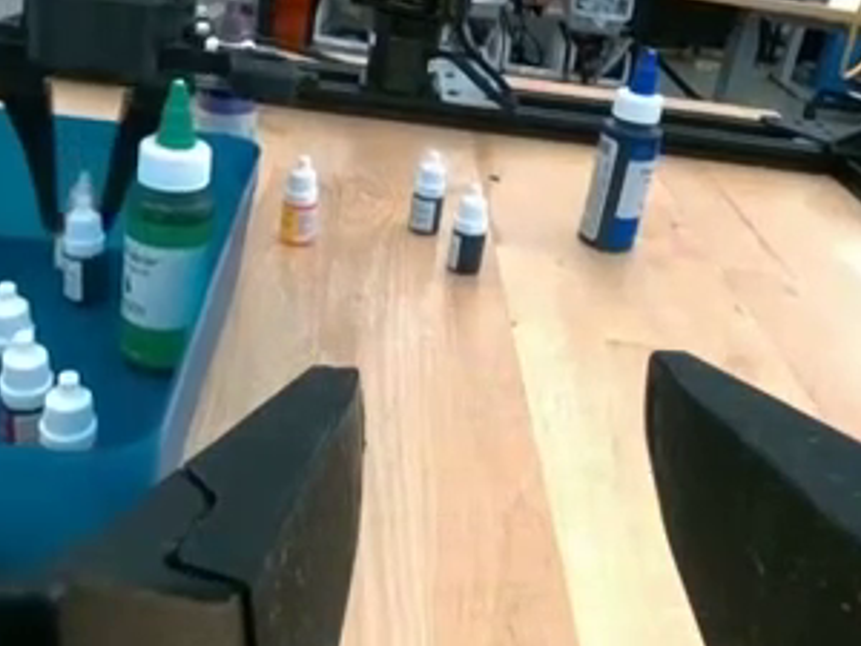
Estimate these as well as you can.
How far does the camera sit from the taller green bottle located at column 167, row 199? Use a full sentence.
Looking through the camera, the taller green bottle located at column 167, row 199 is about 34.4 cm away.

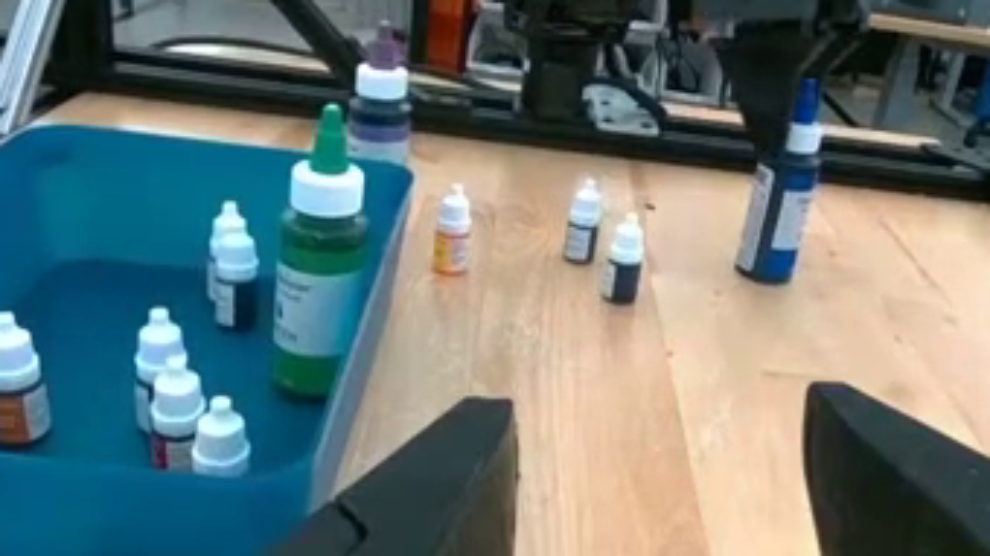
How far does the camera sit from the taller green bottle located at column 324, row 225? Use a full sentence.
Looking through the camera, the taller green bottle located at column 324, row 225 is about 34.5 cm away.

